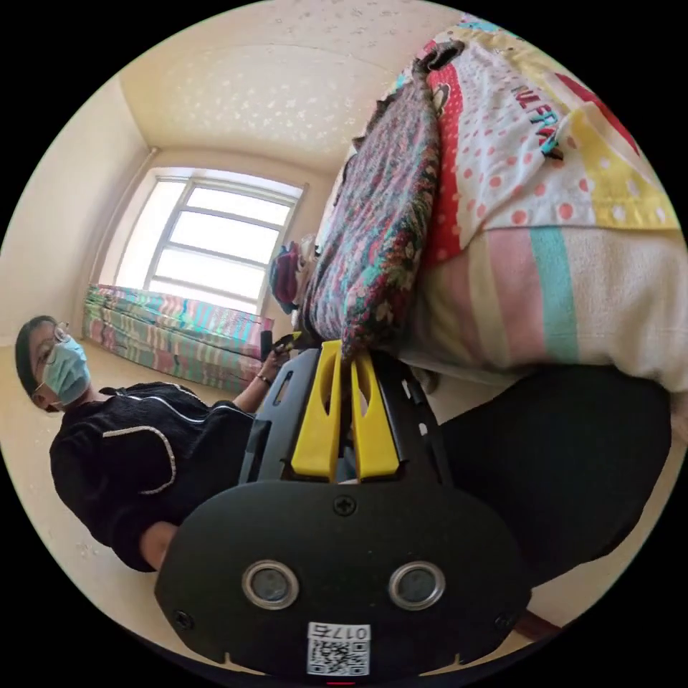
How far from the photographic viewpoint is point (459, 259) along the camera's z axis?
4.83 inches

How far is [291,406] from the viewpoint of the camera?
7.8cm

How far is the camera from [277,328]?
1.805 metres

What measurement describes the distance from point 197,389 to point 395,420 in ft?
6.527

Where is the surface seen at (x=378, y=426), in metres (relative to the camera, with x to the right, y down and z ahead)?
(0.013, 0.028, 0.072)

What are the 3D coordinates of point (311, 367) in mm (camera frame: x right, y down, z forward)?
(-16, 7, 98)

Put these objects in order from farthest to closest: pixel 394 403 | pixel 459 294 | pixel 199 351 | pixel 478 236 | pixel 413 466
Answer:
pixel 199 351
pixel 459 294
pixel 478 236
pixel 394 403
pixel 413 466

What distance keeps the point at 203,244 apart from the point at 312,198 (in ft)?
4.110

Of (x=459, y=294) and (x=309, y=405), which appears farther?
(x=459, y=294)

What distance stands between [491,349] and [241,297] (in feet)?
6.957

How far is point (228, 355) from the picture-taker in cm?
144.5

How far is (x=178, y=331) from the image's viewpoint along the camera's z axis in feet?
4.602

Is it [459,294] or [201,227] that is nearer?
[459,294]

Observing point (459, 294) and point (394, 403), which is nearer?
point (394, 403)

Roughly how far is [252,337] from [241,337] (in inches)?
3.76

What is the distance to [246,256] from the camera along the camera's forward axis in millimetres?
1810

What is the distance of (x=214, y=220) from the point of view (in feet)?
5.392

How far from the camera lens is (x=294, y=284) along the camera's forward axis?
909 mm

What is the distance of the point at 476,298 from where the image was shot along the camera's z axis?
119 millimetres

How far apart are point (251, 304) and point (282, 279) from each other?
3.874 feet

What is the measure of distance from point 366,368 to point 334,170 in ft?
7.985

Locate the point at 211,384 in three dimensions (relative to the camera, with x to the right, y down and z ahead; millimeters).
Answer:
(-1270, 307, 1666)

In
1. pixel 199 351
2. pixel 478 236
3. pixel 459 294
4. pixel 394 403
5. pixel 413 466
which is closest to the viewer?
pixel 413 466
